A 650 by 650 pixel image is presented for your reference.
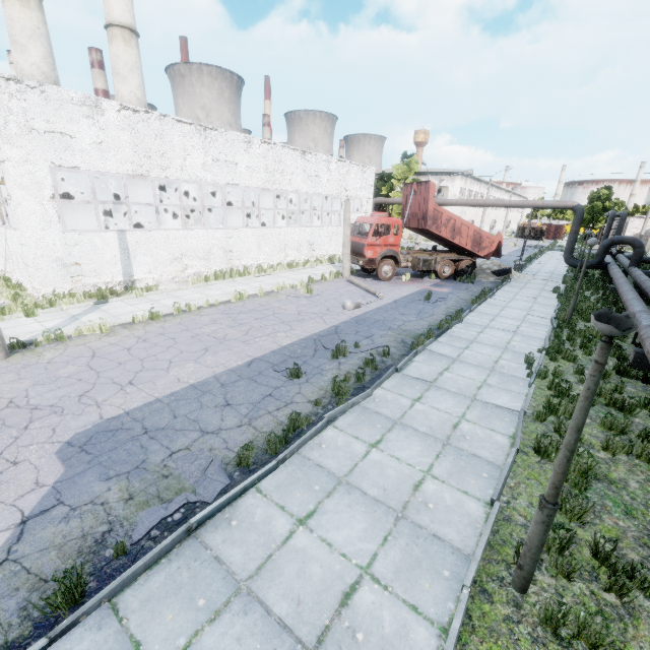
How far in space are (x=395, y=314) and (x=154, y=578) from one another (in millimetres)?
11709

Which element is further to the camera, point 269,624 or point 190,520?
point 190,520

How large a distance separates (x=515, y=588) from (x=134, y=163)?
18.7 meters

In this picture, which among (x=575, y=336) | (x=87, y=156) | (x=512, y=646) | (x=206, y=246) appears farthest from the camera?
(x=206, y=246)

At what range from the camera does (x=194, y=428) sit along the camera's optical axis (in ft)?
20.5

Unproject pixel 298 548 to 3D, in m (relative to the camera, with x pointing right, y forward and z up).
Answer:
(-0.34, 4.11, -2.83)

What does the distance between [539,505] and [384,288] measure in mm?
15395

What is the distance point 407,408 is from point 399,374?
5.30 ft

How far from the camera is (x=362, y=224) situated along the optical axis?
31.0 metres

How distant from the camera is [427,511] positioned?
4.72 m

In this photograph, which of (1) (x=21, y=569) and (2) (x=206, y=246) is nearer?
(1) (x=21, y=569)

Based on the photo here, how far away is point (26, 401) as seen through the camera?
6840 mm

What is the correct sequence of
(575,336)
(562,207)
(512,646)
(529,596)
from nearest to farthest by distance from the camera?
(512,646)
(529,596)
(575,336)
(562,207)

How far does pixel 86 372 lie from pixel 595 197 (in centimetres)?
6718

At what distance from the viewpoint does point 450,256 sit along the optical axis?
21.5 m

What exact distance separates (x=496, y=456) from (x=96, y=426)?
7.45 metres

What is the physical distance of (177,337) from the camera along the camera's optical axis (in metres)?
10.4

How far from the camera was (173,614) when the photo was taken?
11.2 ft

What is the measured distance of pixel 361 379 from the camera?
319 inches

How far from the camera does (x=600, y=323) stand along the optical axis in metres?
2.67

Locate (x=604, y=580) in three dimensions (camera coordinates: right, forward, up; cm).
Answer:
(337, 392, -308)

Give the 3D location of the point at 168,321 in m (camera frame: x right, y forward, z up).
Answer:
(-5.70, 11.80, 0.13)

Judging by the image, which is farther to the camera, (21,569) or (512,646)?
(21,569)
